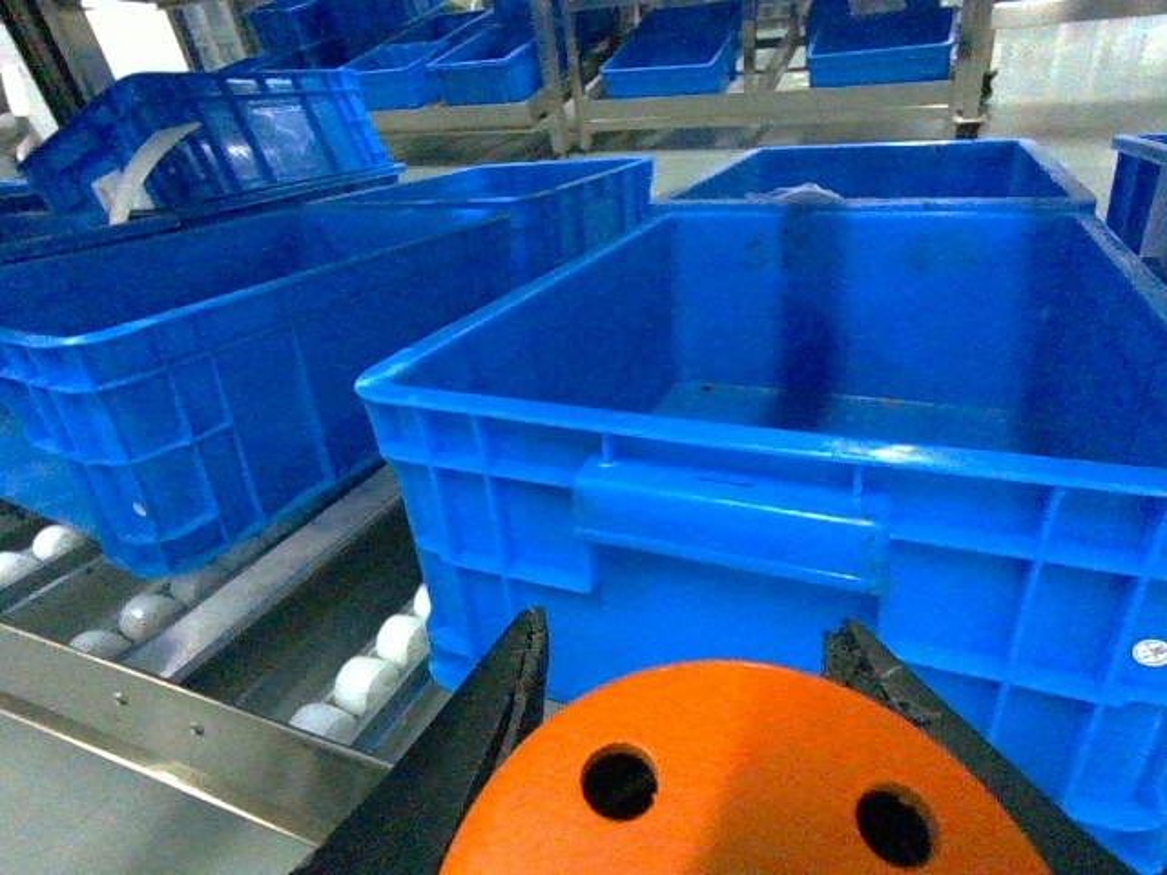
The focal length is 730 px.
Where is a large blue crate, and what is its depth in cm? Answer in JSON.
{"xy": [967, 174], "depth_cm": 94.0}
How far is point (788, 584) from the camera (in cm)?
26.6
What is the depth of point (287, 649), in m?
0.445
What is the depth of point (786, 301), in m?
0.642
